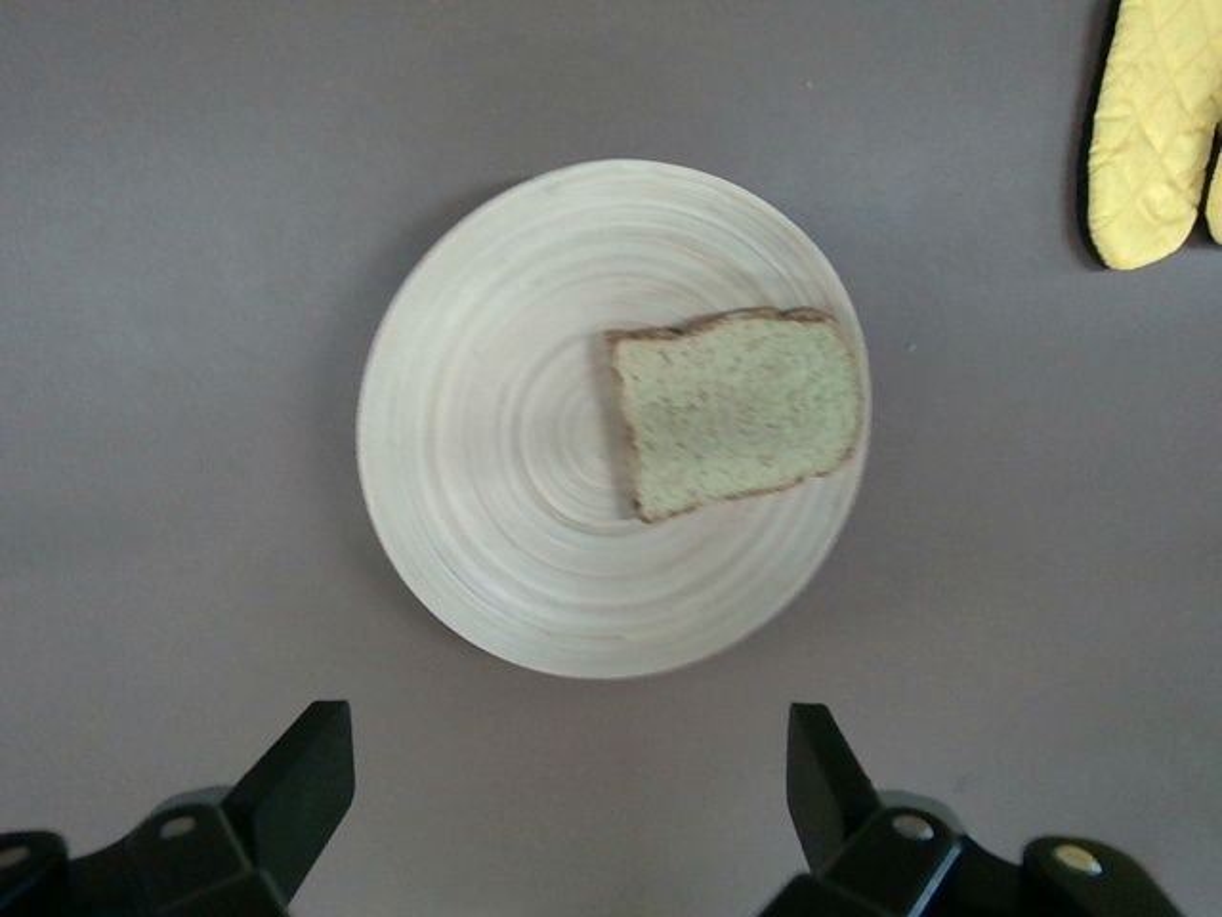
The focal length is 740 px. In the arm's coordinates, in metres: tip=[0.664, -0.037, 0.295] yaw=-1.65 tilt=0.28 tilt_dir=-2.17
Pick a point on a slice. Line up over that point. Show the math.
Slice: pixel (739, 402)
Spot straight below the gripper: (482, 472)
Error right in the picture ≈ 0.151 m
Error up in the picture ≈ 0.035 m
Picture right, in the arm's axes = (cos(yaw), sin(yaw)) = (cos(-1.65), sin(-1.65)) = (-0.079, -0.997)
Picture up, in the arm's axes = (-sin(yaw), cos(yaw)) = (0.997, -0.079)
Move = error right × picture right + error up × picture up = 0.151 × (-0.079, -0.997) + 0.035 × (0.997, -0.079) = (0.023, -0.153) m
Target = tip + move = (0.664, -0.037) + (0.023, -0.153) = (0.687, -0.190) m
Length of the move = √(0.023² + (-0.153)²) = 0.155 m
Lined up before moving (within 0.02 m)? 0.155 ≥ 0.02, so no
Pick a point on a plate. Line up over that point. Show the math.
Plate: pixel (489, 447)
Spot straight below the gripper: (482, 472)
Error right in the picture ≈ 0.005 m
Error up in the picture ≈ 0.013 m
Picture right, in the arm's axes = (cos(yaw), sin(yaw)) = (cos(-1.65), sin(-1.65)) = (-0.079, -0.997)
Picture up, in the arm's axes = (-sin(yaw), cos(yaw)) = (0.997, -0.079)
Move = error right × picture right + error up × picture up = 0.005 × (-0.079, -0.997) + 0.013 × (0.997, -0.079) = (0.013, -0.006) m
Target = tip + move = (0.664, -0.037) + (0.013, -0.006) = (0.677, -0.043) m
Length of the move = √(0.013² + (-0.006)²) = 0.014 m
Lined up before moving (within 0.02 m)? 0.014 < 0.02, so yes
